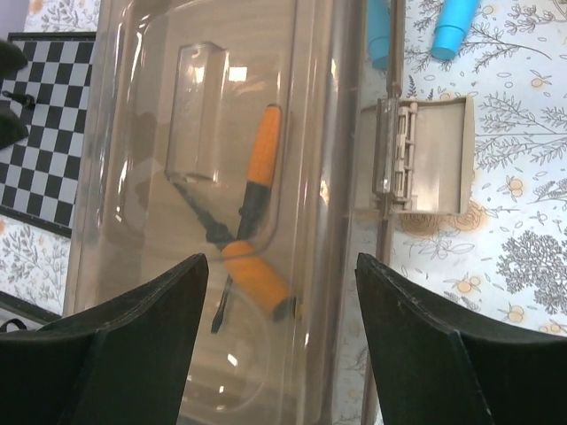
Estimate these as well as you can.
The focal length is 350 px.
the spot at pixel column 322, row 275 distance from viewpoint (metres):
0.178
Distance (the spot at pixel column 3, row 250, the spot at pixel column 537, row 79) (metres):
0.804
d(the spot at pixel column 97, row 375, the spot at pixel column 322, row 271) (metres):
0.128
